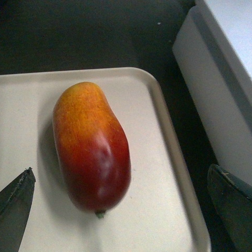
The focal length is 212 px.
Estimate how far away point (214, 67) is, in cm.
19.4
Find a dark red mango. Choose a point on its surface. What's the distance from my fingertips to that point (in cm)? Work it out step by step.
Where the fingertips would meet: pixel (120, 178), depth ~ 10.0 cm
Dark red mango: pixel (91, 147), depth ~ 15.4 cm
Forward = object depth - fingertip depth = 15.4 - 10.0 = 5.4 cm
Right of the fingertips ~ -1.6 cm
Down from the fingertips ~ -1.0 cm
Distance = sqrt(forward**2 + right**2 + down**2) = sqrt(5.4**2 + (-1.6)**2 + (-1.0)**2) = 5.7 cm
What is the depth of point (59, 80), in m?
0.25
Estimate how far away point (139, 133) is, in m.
0.22
